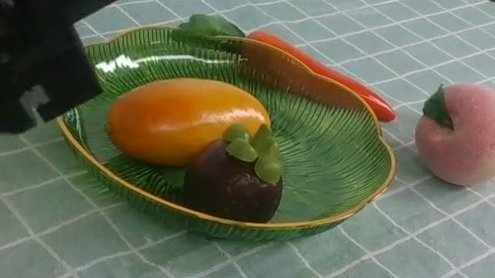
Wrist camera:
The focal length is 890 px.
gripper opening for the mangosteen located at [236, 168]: 61 millimetres.
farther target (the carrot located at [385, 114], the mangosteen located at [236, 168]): The carrot.
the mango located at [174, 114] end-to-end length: 96 millimetres.
